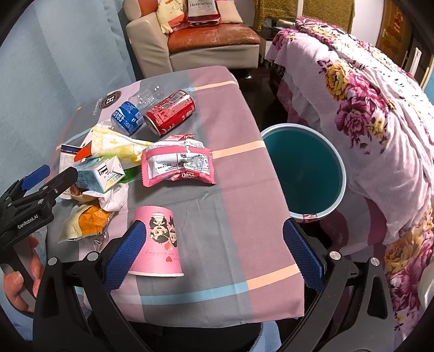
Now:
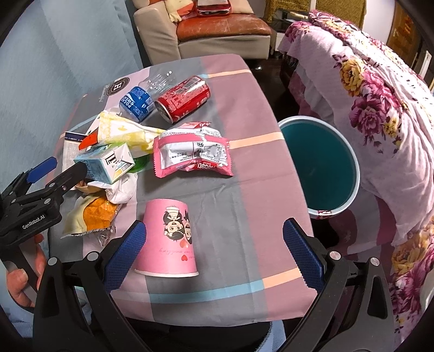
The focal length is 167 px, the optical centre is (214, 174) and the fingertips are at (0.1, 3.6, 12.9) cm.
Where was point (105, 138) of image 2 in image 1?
[98, 150]
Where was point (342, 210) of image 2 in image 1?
[328, 213]
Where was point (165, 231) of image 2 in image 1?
[151, 235]
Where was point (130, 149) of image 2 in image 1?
[121, 161]
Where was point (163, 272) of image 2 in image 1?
[149, 272]
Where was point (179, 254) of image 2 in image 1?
[164, 255]
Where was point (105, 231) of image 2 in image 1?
[99, 236]
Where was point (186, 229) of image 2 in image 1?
[171, 233]
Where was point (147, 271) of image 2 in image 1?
[135, 271]
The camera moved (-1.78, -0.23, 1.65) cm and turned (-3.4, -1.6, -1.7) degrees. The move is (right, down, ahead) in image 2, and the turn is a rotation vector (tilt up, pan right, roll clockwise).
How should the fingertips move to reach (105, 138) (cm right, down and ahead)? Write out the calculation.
Same point in image 1: (98, 150)
Lens distortion: too large to triangulate
Estimated depth ≈ 21.3 cm
Right of the camera ≈ -16.7 cm
Down from the camera ≈ -5.6 cm
From the fingertips = (right, down, depth) - fingertips = (-16.7, -5.6, 21.3) - (0.1, 3.6, 12.9) = (-16.8, -9.2, 8.4) cm
Would closing now pinch that exact spot? no
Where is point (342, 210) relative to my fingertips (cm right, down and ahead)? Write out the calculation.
Same point in image 1: (328, 213)
Lens distortion: too large to triangulate
Estimated depth ≈ 24.2 cm
Right of the camera ≈ 24.4 cm
Down from the camera ≈ 6.8 cm
From the fingertips = (right, down, depth) - fingertips = (24.4, 6.8, 24.2) - (0.1, 3.6, 12.9) = (24.3, 3.2, 11.3) cm
Would closing now pinch that exact spot? no
